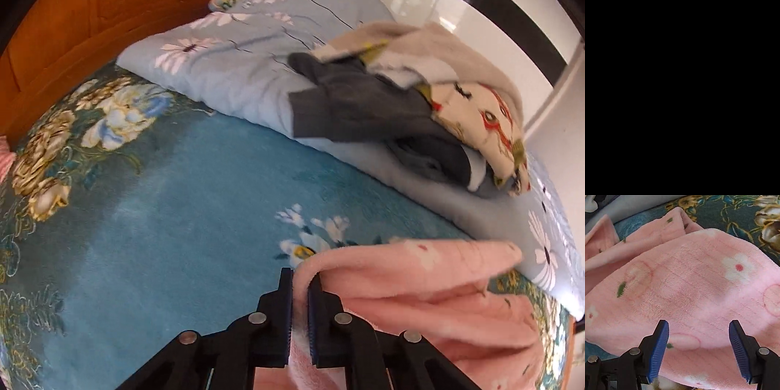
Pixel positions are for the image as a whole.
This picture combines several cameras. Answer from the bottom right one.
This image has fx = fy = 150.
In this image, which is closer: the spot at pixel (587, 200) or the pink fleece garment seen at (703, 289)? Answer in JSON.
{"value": "pink fleece garment seen at (703, 289)"}

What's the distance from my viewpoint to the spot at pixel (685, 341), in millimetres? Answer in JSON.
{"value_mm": 148}

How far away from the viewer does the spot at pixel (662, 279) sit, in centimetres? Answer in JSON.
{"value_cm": 14.8}

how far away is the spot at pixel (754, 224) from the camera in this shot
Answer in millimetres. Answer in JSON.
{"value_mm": 211}

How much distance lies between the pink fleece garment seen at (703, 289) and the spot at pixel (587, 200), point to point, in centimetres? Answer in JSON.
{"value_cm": 38.1}

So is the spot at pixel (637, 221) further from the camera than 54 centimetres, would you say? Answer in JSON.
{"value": false}

